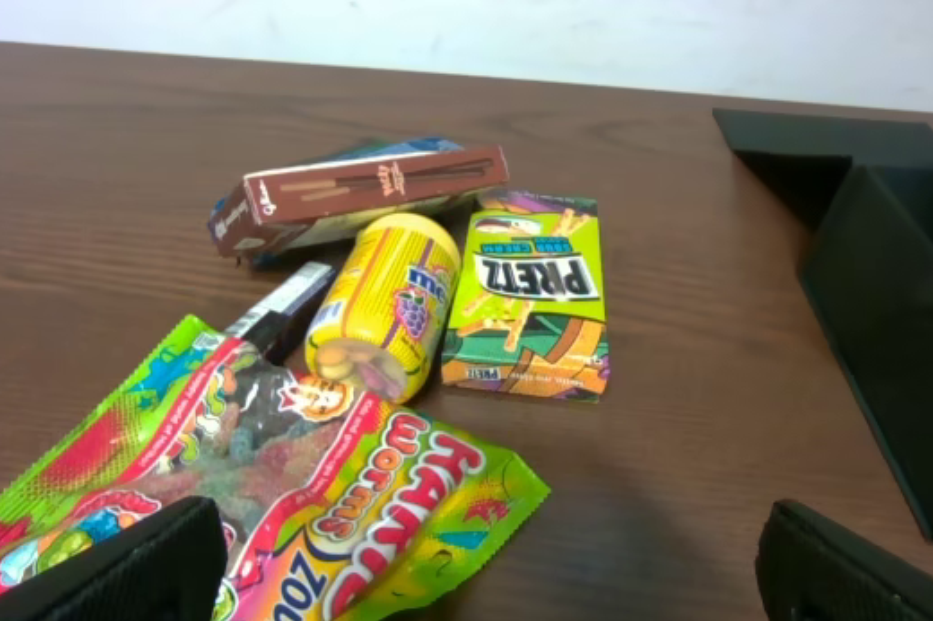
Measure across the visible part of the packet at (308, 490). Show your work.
Physical span ≈ 19.8 cm
Edges: (30, 466), (531, 510)
Span in the image = sqrt((531 - 30)^2 + (510 - 466)^2) = 503 px
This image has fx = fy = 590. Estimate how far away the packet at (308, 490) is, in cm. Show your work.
Distance = focal length * physical span / span in the image = 590 * 19.8 / 503 = 23.2 cm
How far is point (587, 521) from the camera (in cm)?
24.3
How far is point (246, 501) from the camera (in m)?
0.213
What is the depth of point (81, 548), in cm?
19.5
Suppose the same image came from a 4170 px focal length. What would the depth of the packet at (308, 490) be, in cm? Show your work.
Distance = focal length * physical span / span in the image = 4170 * 19.8 / 503 = 164.1 cm
